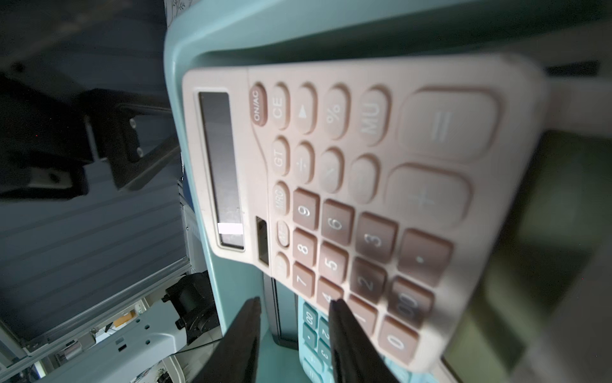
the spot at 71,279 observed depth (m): 0.474
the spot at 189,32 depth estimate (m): 0.103
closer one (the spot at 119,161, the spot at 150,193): spot at 119,161
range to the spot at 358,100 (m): 0.075
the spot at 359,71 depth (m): 0.073
